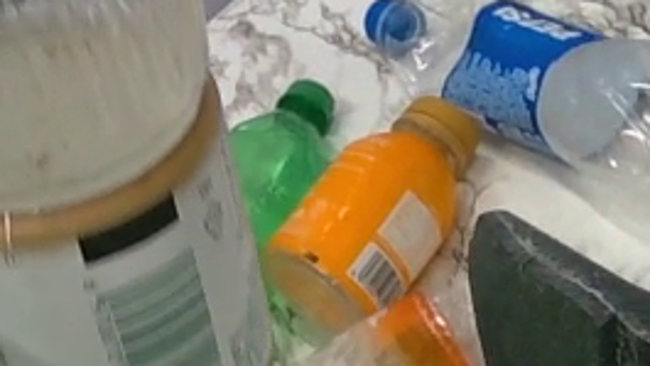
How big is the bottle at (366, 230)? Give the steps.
Physical span ≈ 12.5 cm
Opposite edges: (301, 313), (461, 112)
Span in pixels = √((461 - 301)² + (313 - 112)²) = 257 px
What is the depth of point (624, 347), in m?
0.091
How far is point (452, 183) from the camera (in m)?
0.462
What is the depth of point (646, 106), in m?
0.398
